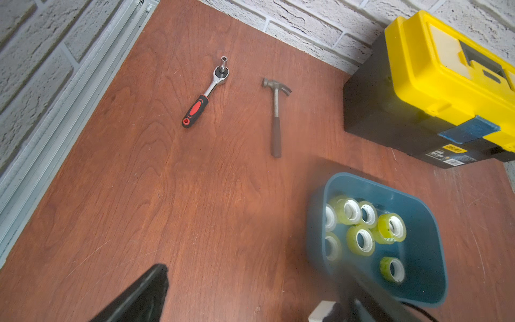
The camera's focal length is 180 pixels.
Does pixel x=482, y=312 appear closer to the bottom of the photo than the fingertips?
Yes.
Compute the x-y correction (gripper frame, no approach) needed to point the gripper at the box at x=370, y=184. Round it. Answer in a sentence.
The alignment correction needed for the box at x=370, y=184 in the gripper frame is 8 inches to the right and 3 inches down.
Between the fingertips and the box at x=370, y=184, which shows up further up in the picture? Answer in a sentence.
The box at x=370, y=184 is further up in the picture.
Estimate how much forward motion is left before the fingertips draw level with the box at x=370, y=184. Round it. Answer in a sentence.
The forward distance from the fingertips along the gripper's pointing direction to the box at x=370, y=184 is 8 inches.
